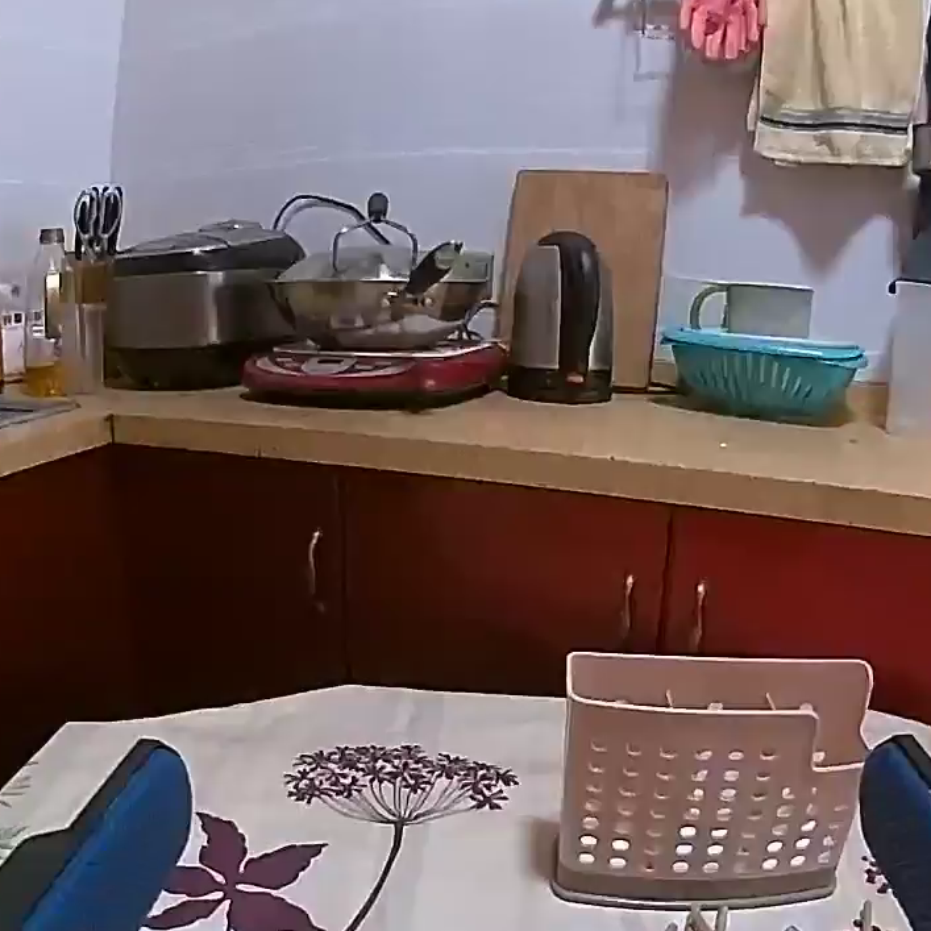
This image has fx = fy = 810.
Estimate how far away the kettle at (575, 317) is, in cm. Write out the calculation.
Physical size ≈ 13.7 cm
Opposite edges: (511, 317), (612, 317)
Apparent size = 612 - 511 = 101 px
Depth = focal length × physical size / apparent size = 810 × 13.7 / 101 = 109.9 cm
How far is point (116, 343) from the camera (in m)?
1.08
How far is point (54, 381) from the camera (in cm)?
106.1
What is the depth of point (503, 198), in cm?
128.9
